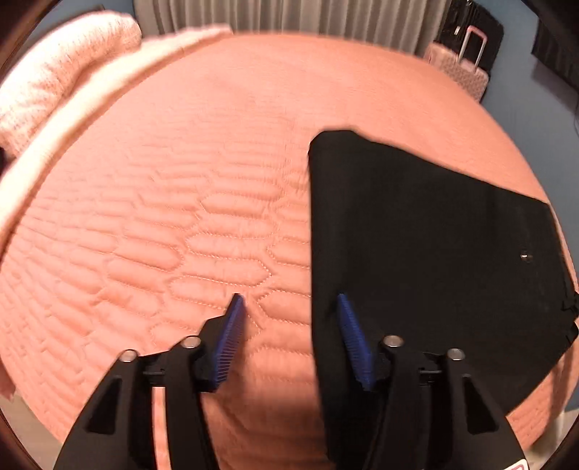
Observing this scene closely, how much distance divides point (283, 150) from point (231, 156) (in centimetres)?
5.0

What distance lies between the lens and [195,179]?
0.17m

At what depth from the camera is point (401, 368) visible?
0.06 meters

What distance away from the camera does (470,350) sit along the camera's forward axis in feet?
0.39

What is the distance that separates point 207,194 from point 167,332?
108 mm

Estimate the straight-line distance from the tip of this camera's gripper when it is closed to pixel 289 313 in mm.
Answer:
10

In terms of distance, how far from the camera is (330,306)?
13.2 cm

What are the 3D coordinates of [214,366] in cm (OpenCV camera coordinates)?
(-2.8, 4.5, 7.0)

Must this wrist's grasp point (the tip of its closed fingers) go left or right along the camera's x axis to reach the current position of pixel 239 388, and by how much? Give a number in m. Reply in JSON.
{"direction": "left", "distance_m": 0.031}

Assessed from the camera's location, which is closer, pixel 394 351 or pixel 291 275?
pixel 394 351

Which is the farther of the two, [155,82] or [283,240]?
[155,82]

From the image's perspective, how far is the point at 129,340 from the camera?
0.11 meters

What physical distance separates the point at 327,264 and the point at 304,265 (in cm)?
1.6

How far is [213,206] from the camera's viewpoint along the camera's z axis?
0.16 m

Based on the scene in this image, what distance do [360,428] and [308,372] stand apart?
0.163ft

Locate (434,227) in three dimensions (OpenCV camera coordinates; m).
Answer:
(0.127, -0.013, 0.171)

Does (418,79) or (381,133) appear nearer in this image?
(381,133)

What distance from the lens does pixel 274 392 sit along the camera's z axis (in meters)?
0.11

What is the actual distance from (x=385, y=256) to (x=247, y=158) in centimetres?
14.4

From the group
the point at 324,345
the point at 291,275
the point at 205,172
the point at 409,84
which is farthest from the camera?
the point at 409,84

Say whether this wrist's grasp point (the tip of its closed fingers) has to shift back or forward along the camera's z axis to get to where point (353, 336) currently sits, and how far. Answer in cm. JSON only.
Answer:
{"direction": "back", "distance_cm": 3.8}

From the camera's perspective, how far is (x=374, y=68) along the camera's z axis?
38.3 centimetres

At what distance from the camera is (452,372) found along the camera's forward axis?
0.06 meters

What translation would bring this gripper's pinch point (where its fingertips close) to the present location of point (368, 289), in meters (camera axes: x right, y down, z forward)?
(0.050, -0.004, 0.009)

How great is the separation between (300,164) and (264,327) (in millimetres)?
142

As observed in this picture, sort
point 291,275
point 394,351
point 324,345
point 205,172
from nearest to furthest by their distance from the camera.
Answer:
point 394,351 < point 324,345 < point 291,275 < point 205,172

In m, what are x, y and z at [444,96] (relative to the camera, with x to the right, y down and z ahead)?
(0.381, -0.366, 0.371)
